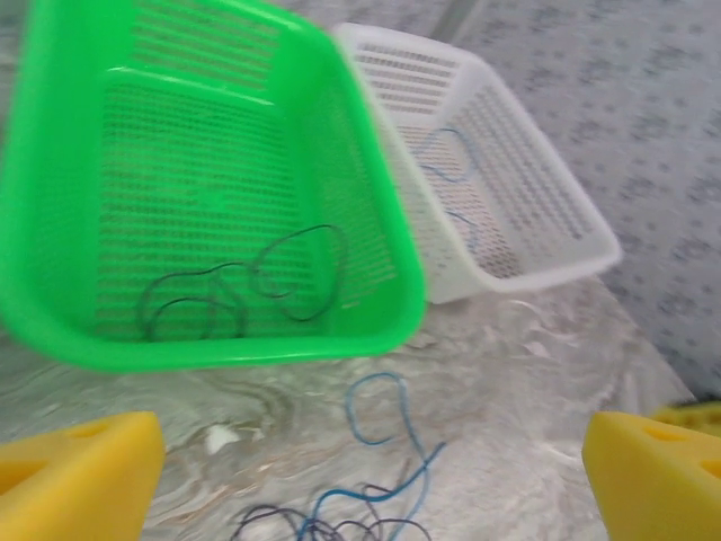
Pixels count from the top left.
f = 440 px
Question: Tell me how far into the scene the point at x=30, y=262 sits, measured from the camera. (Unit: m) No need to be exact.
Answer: approx. 0.23 m

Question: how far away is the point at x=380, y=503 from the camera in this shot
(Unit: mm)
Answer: approx. 332 mm

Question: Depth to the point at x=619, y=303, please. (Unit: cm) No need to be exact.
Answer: approx. 65 cm

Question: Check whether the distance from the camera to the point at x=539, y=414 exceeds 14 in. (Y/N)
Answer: Y

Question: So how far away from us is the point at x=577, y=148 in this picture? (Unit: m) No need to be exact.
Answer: approx. 0.70 m

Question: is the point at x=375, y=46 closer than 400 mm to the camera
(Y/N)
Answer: N

